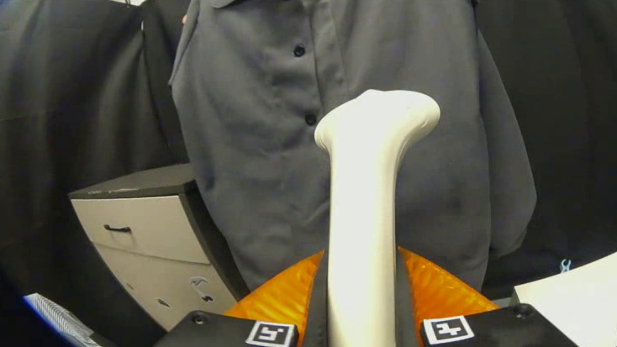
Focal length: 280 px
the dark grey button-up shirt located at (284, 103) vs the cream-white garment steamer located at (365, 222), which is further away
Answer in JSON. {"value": "dark grey button-up shirt"}
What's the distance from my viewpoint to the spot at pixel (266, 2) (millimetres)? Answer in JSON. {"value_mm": 308}
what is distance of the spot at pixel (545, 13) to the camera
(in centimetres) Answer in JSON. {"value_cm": 53.0}
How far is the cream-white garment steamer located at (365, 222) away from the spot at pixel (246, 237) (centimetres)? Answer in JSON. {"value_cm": 30.0}
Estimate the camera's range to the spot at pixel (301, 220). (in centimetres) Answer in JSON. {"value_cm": 35.7}
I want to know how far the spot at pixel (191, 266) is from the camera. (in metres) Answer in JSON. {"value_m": 0.489}
